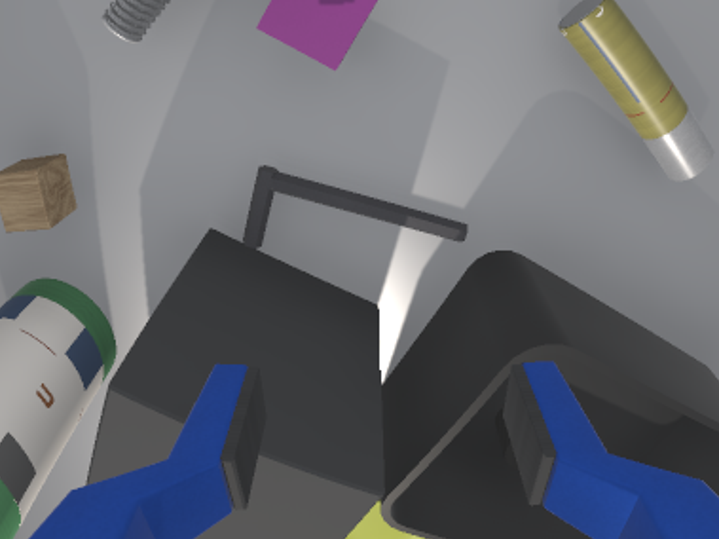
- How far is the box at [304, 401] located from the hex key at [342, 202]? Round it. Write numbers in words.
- Seven centimetres.
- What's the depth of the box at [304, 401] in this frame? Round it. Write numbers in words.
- Fourteen centimetres.
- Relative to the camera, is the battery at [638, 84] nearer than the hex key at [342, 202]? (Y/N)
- Y.
